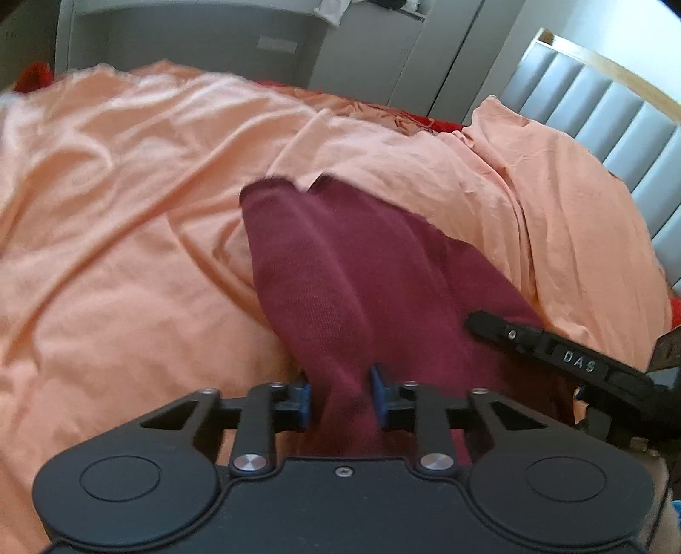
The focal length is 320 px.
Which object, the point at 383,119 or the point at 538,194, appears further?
the point at 383,119

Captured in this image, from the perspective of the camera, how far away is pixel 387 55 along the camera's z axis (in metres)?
1.33

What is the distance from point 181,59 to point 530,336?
88.80 inches

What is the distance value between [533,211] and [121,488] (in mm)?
566

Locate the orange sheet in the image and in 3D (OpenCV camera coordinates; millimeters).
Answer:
[128,256], at (-173, -29, 208)

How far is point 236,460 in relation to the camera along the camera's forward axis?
2.42 inches

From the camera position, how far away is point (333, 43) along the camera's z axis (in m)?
1.23

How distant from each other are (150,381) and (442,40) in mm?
1956

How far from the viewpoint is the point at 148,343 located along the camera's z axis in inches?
6.13

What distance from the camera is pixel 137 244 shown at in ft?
0.71

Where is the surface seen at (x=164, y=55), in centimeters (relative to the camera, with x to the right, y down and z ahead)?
(-113.7, -149.2, 131.8)

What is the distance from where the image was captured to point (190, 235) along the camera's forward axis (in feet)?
0.78

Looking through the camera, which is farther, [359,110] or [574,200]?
[359,110]

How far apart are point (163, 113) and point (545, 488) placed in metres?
0.52

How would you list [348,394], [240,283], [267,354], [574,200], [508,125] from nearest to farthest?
[348,394]
[267,354]
[240,283]
[574,200]
[508,125]

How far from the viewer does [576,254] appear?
413mm

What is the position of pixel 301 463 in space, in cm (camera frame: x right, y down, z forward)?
(-1.0, 3.7, 6.1)

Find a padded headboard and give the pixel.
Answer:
(617,107)

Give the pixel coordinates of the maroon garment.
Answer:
(341, 273)

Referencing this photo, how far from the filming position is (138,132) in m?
0.31
